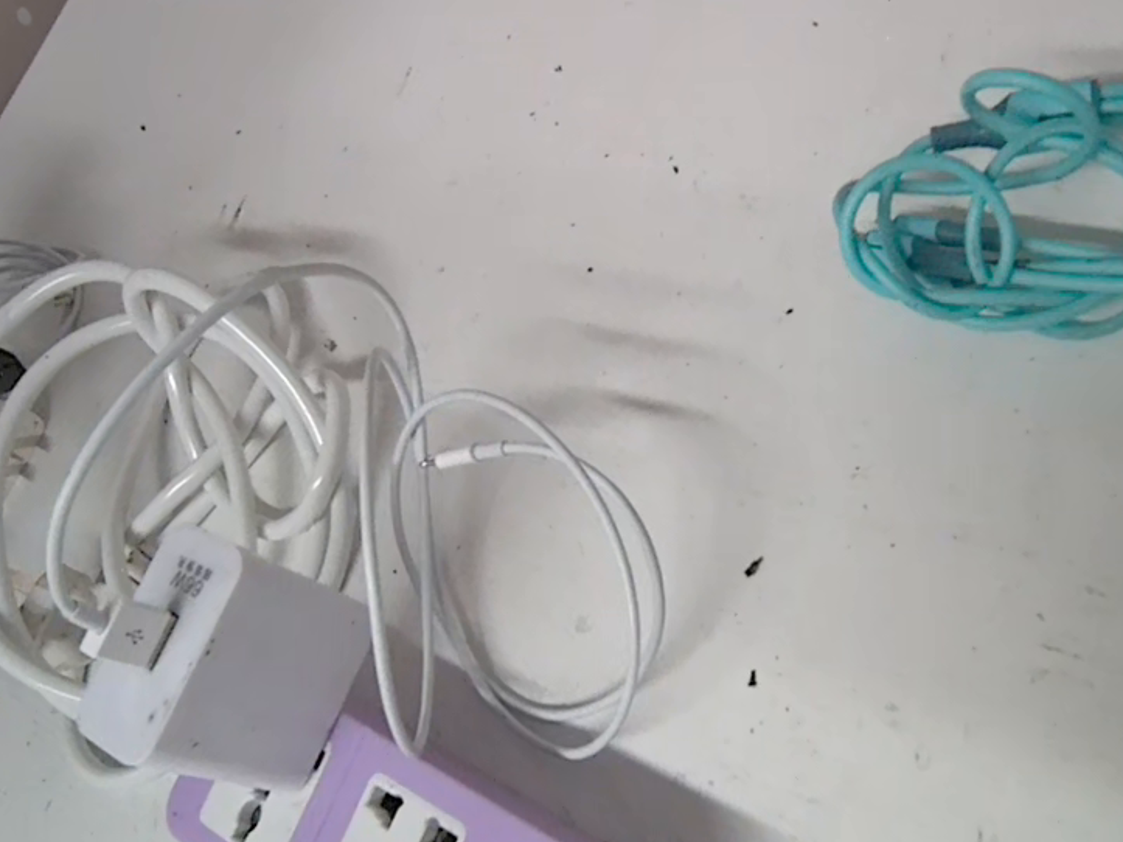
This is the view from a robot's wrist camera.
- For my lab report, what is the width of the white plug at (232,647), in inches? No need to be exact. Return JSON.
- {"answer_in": 2}
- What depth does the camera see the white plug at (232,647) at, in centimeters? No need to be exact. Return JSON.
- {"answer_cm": 24}
